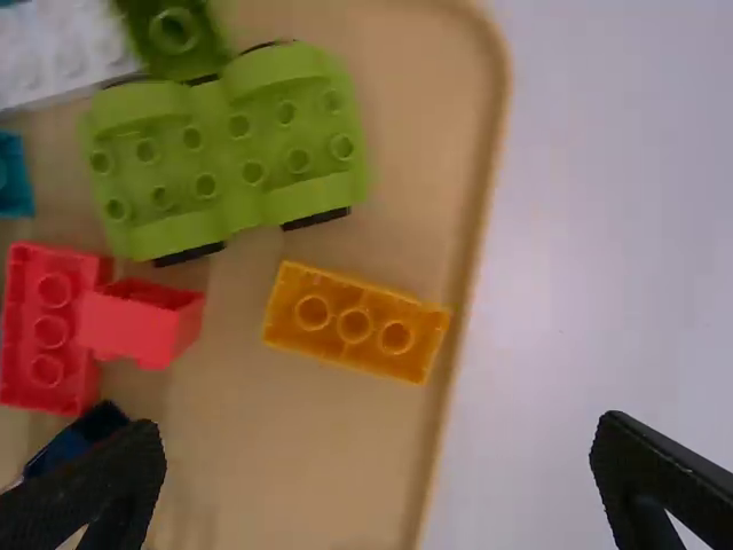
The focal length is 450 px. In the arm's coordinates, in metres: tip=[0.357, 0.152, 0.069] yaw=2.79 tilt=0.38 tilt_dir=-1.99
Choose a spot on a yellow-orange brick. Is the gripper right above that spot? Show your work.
Yellow-orange brick: pixel (354, 327)
Going straight down, the gripper lands at: (372, 352)
Gap right in the picture: about -0.007 m
Gap up in the picture: about 0.010 m
Picture right, in the arm's axes = (cos(yaw), sin(yaw)) = (cos(2.79), sin(2.79)) = (-0.939, 0.344)
Picture up, in the arm's axes = (-sin(yaw), cos(yaw)) = (-0.344, -0.939)
Move = gap right * picture right + gap up * picture up = -0.007 * (-0.939, 0.344) + 0.010 * (-0.344, -0.939) = (0.003, -0.012) m
Goal = tip + move = (0.357, 0.152) + (0.003, -0.012) = (0.360, 0.140) m
Distance to move = sqrt(0.003^2 + (-0.012)^2) = 0.012 m
Lined up (within 0.02 m)? 0.012 < 0.02, so yes
